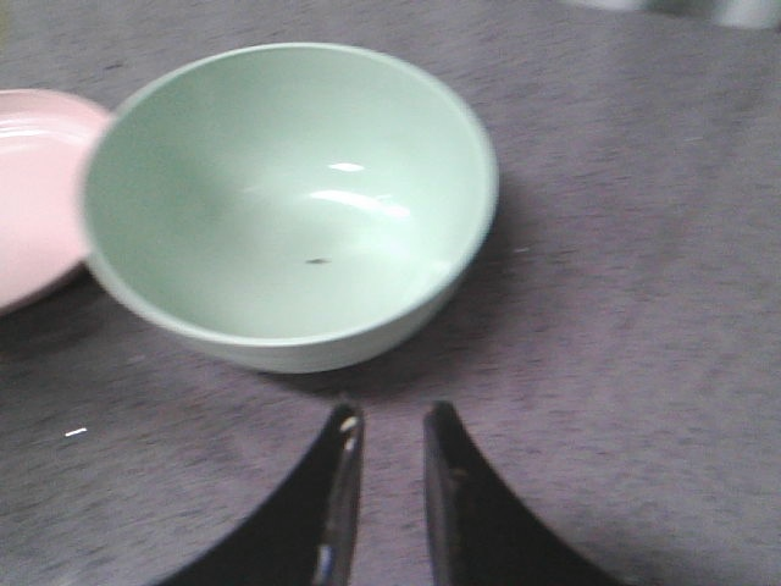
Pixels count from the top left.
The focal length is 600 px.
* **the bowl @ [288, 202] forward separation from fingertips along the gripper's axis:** 0.273 m
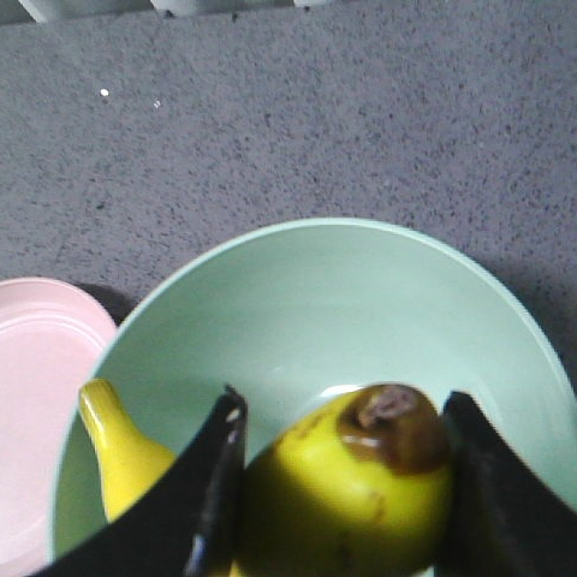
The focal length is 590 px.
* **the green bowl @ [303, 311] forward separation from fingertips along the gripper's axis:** 0.168 m
